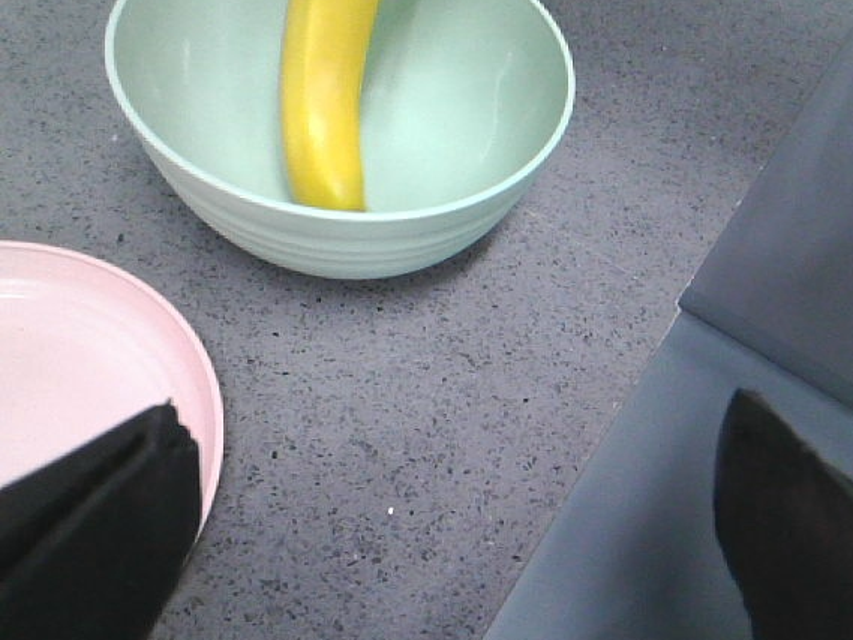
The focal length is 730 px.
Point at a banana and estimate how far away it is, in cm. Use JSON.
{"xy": [332, 12], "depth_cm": 34.7}
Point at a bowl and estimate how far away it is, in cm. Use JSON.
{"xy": [468, 80], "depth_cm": 39.3}
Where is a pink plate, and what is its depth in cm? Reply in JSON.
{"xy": [98, 349], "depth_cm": 31.3}
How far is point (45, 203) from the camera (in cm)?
35.8
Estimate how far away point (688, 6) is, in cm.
54.9
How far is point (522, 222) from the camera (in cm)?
40.3
